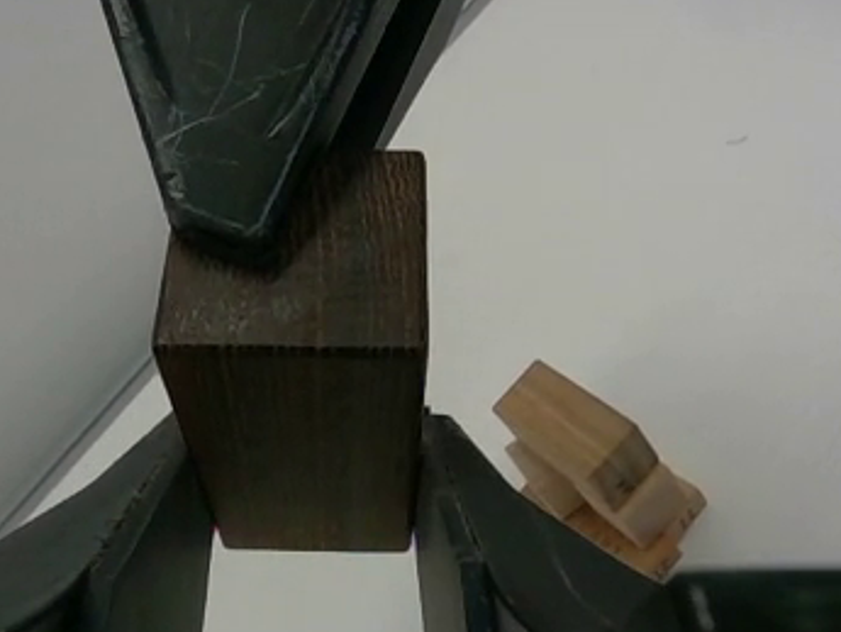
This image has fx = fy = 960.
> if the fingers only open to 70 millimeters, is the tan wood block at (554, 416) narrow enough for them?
Yes
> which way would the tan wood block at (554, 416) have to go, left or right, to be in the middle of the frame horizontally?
left
